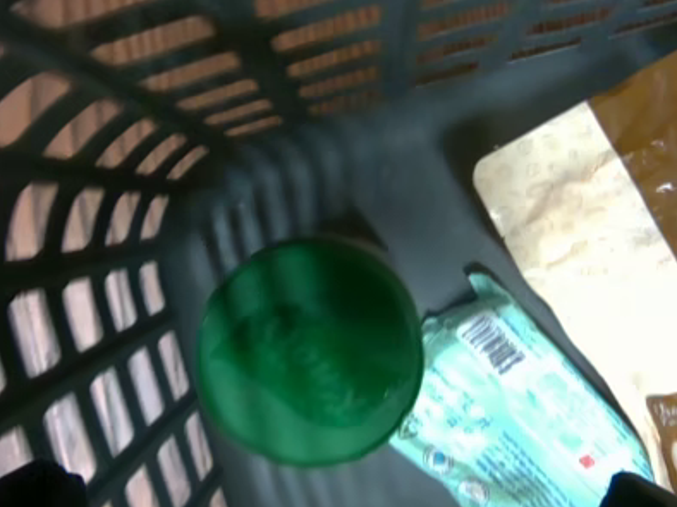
Q: Find the left/right offset of the teal packet relative to the tips of the gripper.
A: Looks like 7.4 centimeters right.
Q: lateral offset of the green-lidded jar from the gripper fingers?
A: About 0.6 centimeters left.
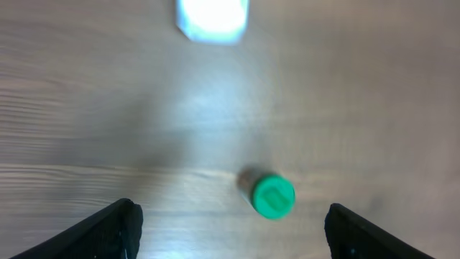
Q: Find the left/right offset of the green-lidded jar relative to the tips of the gripper.
A: Looks like 5.5 centimeters right.
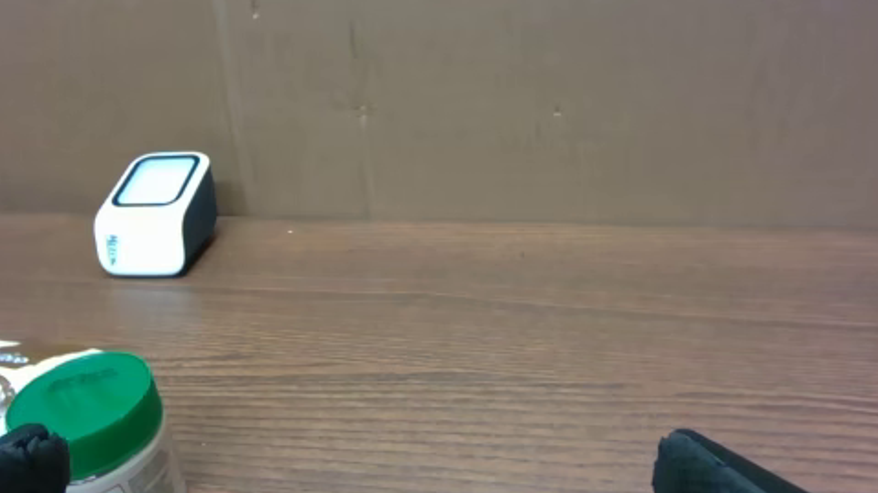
Q: Find the left/right offset of the green-lidded jar relative to the tips of the gripper.
A: Looks like 13.0 centimeters left.
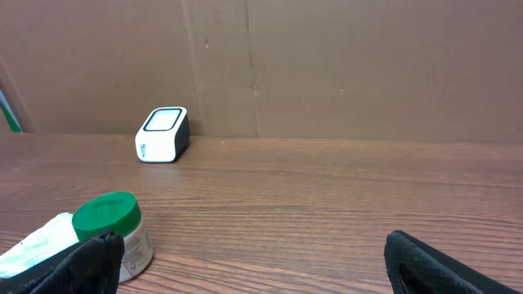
Q: Find the left/right offset of the green-lidded jar relative to the tips of the gripper.
A: Looks like 16.1 centimeters left.
